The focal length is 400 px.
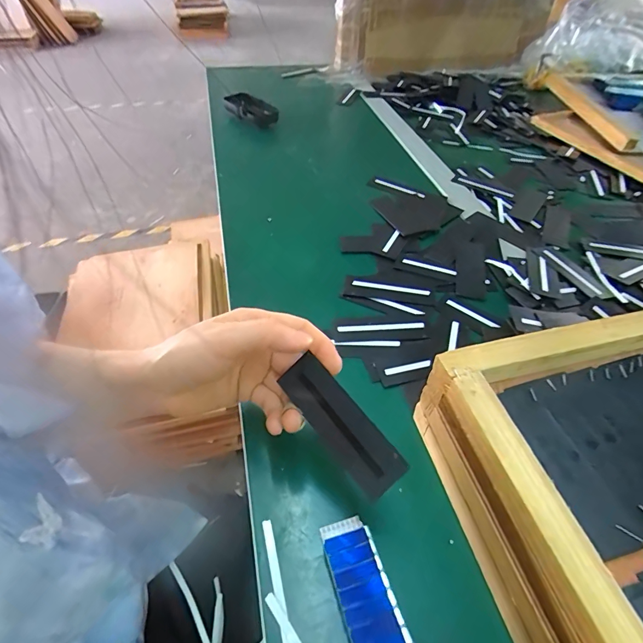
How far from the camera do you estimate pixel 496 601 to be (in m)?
0.229

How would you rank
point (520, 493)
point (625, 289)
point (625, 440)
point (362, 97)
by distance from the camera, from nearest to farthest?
point (520, 493), point (625, 440), point (625, 289), point (362, 97)

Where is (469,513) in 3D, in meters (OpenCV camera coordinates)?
(0.092, 0.120, 0.247)

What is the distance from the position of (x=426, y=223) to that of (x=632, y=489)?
368 mm

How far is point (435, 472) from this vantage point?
279mm

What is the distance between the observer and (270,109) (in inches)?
27.84

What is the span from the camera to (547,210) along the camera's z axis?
55.4 cm

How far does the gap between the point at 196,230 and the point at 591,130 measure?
1.249m

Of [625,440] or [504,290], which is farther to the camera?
[504,290]

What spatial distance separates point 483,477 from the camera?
0.725ft

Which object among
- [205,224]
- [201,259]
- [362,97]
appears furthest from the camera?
[205,224]

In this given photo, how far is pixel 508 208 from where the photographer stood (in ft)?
1.774

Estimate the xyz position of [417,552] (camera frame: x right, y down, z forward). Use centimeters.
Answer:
(6.1, 14.8, 25.5)

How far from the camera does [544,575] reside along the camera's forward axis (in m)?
0.182

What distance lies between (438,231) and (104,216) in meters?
1.992

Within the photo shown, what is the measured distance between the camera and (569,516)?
182mm

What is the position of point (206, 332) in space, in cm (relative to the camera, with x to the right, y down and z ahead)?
(-7.0, 0.7, 24.3)

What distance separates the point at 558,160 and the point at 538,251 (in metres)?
0.315

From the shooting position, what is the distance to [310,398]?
24.9 centimetres

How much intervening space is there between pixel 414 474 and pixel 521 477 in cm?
9.4

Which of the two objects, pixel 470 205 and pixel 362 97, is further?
pixel 362 97

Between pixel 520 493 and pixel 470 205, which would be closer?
pixel 520 493
